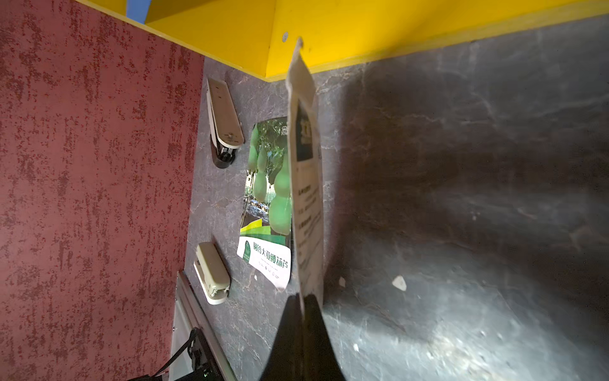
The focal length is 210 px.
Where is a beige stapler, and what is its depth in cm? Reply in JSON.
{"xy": [210, 269], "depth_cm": 33.6}
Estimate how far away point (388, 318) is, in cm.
14.3
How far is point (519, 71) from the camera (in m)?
0.102
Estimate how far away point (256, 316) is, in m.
0.274
